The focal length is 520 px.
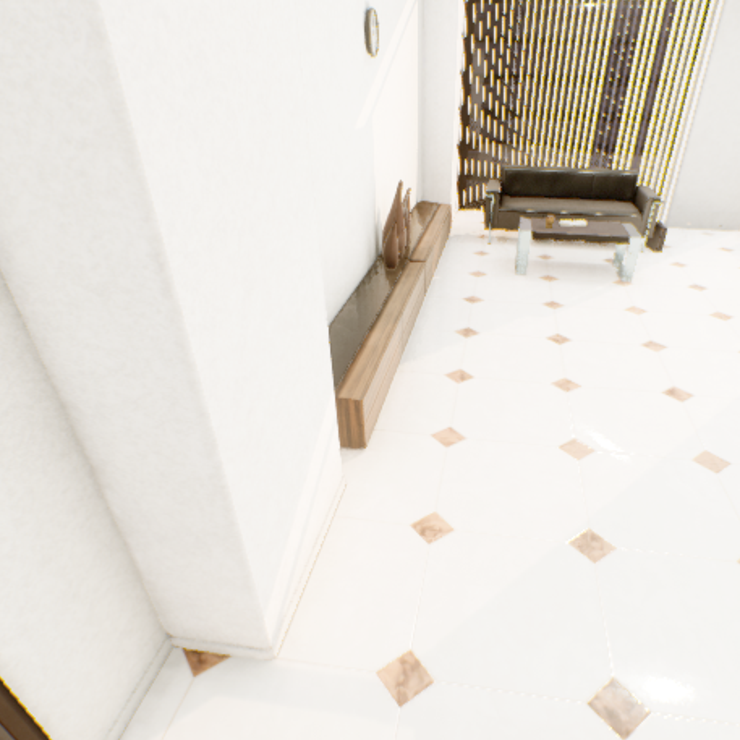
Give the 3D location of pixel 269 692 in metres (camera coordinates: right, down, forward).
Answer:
(-0.35, 1.14, 1.76)

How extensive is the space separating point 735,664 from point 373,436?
80.8 inches

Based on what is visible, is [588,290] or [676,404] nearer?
[676,404]

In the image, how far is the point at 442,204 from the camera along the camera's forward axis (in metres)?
6.90

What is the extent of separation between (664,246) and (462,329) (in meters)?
3.73

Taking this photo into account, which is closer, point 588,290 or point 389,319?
point 389,319

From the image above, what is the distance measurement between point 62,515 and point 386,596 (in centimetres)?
121

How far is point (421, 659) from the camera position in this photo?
5.96ft

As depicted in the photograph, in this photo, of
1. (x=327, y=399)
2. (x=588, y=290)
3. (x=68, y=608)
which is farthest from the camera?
(x=588, y=290)

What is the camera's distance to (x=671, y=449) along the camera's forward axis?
9.24 feet

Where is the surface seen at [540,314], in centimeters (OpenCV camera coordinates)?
(155, -48, 459)

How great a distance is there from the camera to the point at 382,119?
15.7ft

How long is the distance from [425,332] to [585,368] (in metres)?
1.32

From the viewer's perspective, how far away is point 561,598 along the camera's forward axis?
1997mm

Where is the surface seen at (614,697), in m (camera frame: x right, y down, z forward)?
(0.86, 1.15, 1.63)

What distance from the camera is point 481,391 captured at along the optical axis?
3.48 metres

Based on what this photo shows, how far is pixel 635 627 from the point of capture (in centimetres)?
185

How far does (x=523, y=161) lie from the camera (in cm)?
5875

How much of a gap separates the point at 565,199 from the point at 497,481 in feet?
16.8

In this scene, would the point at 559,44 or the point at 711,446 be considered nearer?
the point at 711,446

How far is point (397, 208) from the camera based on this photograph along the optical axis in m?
4.63

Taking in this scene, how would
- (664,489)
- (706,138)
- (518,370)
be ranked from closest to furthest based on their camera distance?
1. (664,489)
2. (518,370)
3. (706,138)

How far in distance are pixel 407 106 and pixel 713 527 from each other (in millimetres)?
5157
